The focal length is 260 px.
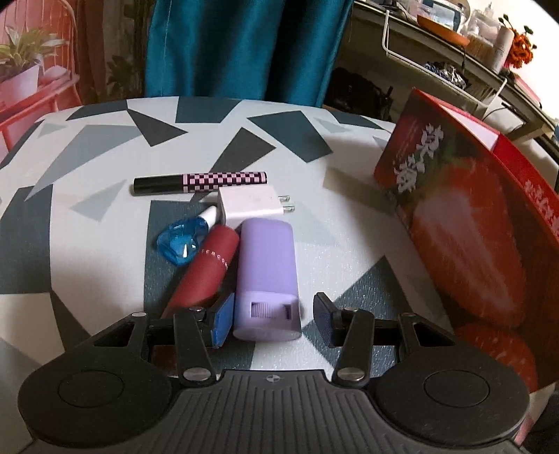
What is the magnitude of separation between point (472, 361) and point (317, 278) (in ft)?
0.50

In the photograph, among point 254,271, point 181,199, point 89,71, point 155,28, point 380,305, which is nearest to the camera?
point 254,271

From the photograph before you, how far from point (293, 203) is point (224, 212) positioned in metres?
0.07

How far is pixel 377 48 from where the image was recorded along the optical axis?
881 mm

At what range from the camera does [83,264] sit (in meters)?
0.16

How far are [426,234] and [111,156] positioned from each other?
0.35 meters

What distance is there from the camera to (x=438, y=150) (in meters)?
0.21

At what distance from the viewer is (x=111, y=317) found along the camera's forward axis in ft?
0.47

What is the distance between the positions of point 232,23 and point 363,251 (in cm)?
38.3

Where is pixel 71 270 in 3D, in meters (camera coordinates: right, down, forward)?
(-0.157, 0.027, 0.156)

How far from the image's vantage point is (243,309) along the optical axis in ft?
0.46

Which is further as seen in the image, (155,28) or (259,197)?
(155,28)

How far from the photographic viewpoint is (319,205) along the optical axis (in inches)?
10.22

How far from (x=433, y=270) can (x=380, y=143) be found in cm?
26.3

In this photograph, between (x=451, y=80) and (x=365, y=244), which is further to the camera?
(x=451, y=80)

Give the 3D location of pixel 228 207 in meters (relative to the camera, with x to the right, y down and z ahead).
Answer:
(-0.035, -0.021, 0.199)

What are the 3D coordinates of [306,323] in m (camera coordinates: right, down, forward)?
(0.023, 0.062, 0.175)

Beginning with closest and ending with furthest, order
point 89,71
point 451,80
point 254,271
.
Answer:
point 254,271
point 451,80
point 89,71

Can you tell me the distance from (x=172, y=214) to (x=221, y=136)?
0.481ft

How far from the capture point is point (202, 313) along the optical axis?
104 millimetres

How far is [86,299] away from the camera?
14.6cm

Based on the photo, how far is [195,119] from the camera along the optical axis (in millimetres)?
331

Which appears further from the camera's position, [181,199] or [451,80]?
[451,80]
